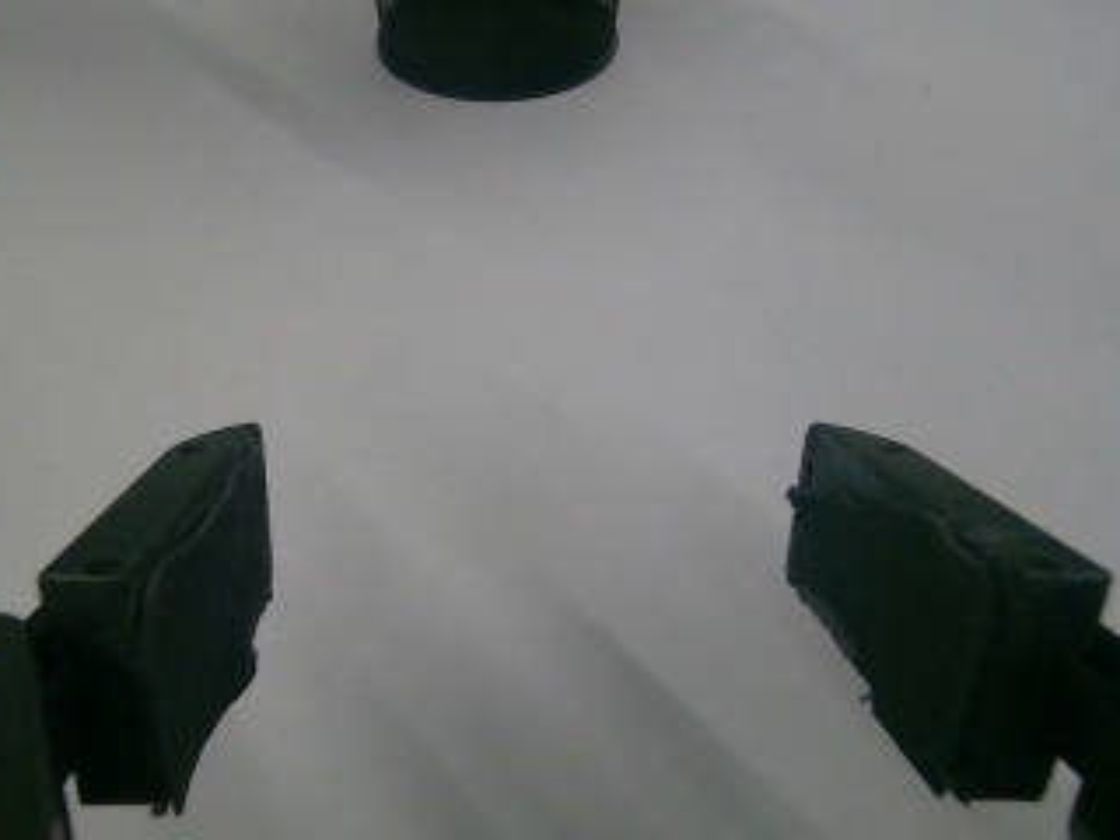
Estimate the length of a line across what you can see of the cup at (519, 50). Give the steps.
Actual size: about 7.7 cm
Opposite edges: (376, 50), (614, 50)
Apparent size = 614 - 376 = 238 px
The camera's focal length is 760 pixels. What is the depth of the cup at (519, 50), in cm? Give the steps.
Distance = focal length * actual size / apparent size = 760 * 7.7 / 238 = 24.6 cm
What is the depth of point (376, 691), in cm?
12.3
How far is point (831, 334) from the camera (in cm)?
17.0
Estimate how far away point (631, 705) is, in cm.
12.0
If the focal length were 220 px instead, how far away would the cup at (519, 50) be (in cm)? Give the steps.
Distance = focal length * actual size / apparent size = 220 * 7.7 / 238 = 7.1 cm
